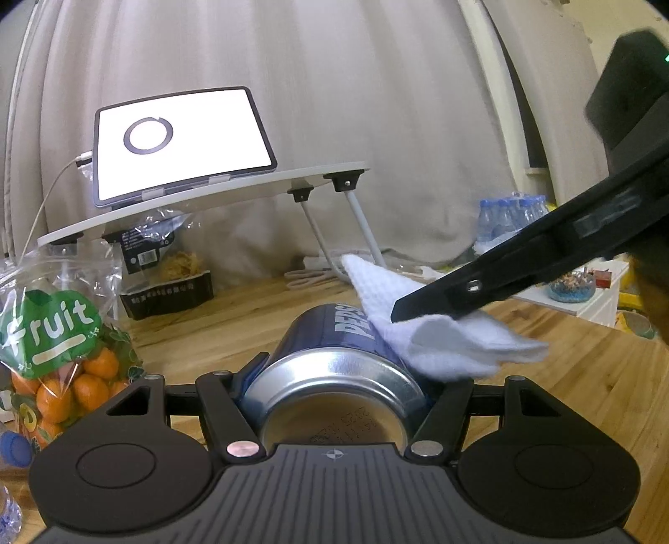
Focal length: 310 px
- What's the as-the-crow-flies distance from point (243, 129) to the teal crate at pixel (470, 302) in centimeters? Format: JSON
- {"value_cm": null}
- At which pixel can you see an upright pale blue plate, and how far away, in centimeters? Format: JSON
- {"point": null, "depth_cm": null}
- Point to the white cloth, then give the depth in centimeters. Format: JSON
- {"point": [435, 335], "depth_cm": 11.0}
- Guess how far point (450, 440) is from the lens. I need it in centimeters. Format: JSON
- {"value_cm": 6.3}
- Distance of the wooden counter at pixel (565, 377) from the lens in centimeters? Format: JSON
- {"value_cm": 20.0}
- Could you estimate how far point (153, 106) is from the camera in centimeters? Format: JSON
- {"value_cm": 33.0}
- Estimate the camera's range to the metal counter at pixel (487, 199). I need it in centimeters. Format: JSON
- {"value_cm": null}
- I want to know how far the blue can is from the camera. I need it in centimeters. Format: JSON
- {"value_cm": 9.1}
